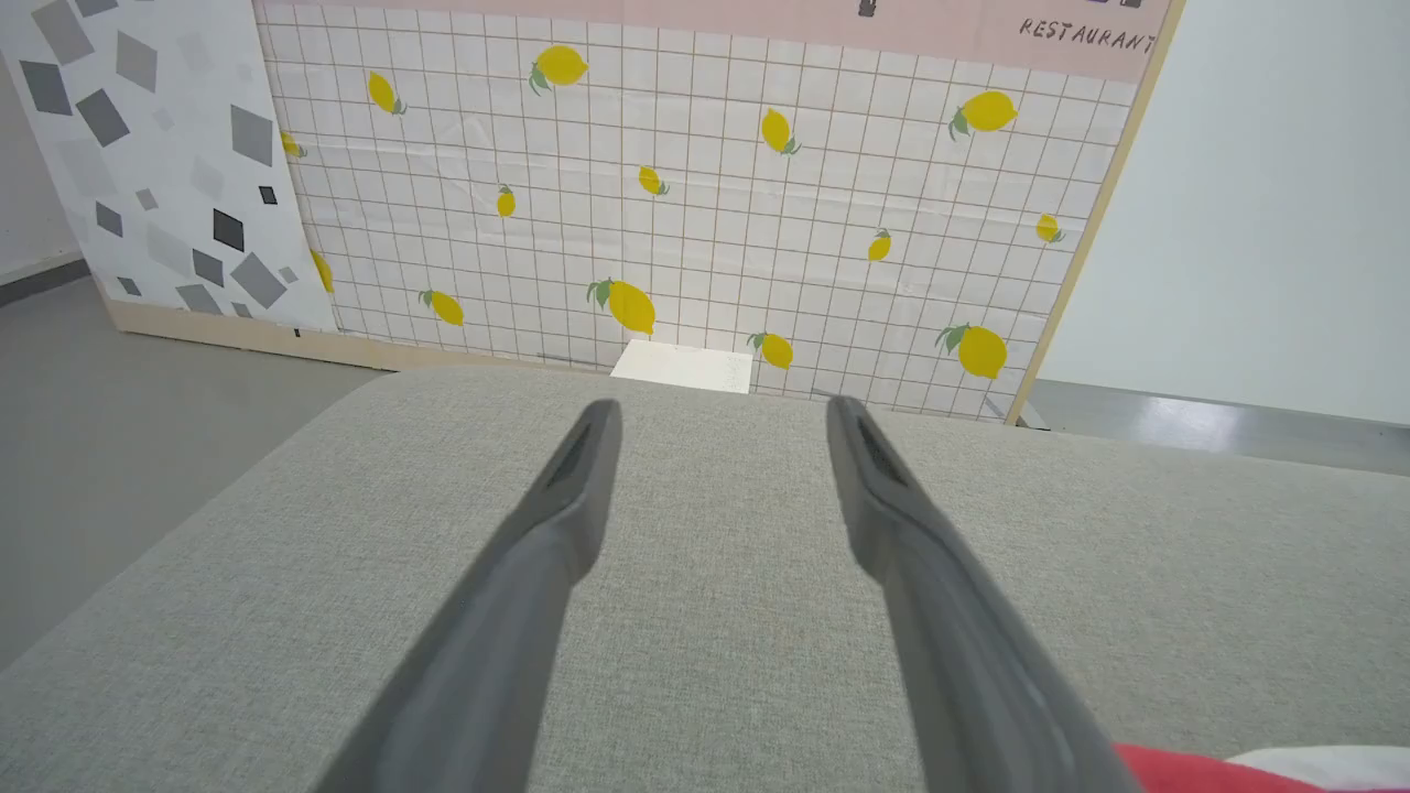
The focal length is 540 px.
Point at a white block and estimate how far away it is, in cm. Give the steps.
Pixel: (684, 367)
Edge pixels: (619, 357), (750, 374)
Apparent span = √((750 - 619)² + (374 - 357)²) = 132 px
True span ≈ 22.0 cm
Distance = focal length × true span / apparent span = 540 × 22.0 / 132 = 90.0 cm
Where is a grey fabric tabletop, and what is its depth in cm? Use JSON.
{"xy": [716, 618], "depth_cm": 24.4}
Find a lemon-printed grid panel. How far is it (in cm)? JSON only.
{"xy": [706, 187], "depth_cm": 81.3}
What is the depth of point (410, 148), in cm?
83.6
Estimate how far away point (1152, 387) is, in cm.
105.8
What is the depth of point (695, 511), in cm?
30.3
